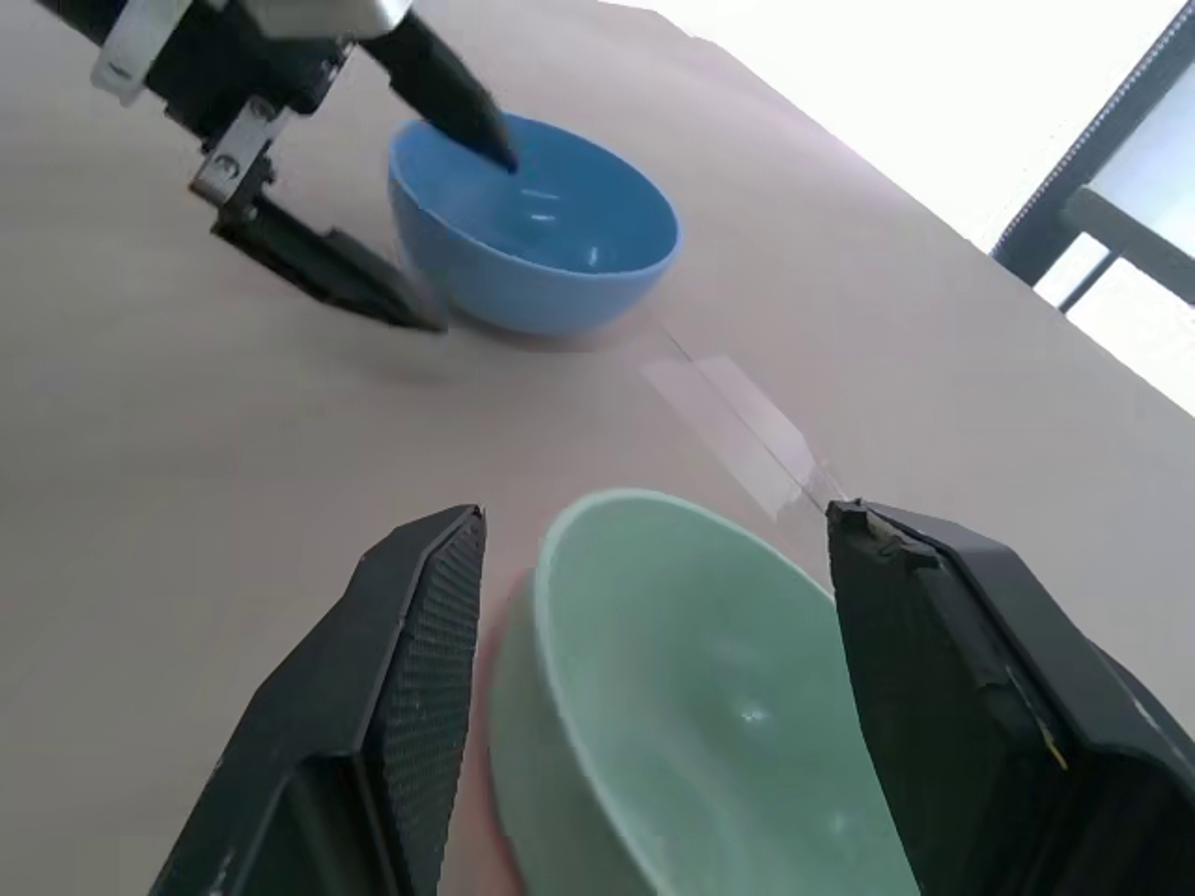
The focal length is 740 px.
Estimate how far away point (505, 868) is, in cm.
17.7
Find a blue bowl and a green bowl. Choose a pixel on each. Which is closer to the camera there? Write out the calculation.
Blue bowl: at (536, 223), depth ≈ 36.8 cm
Green bowl: at (701, 699), depth ≈ 22.4 cm
Comparison: 22.4 < 36.8
Closer: green bowl
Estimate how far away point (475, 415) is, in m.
0.294
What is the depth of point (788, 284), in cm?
50.1
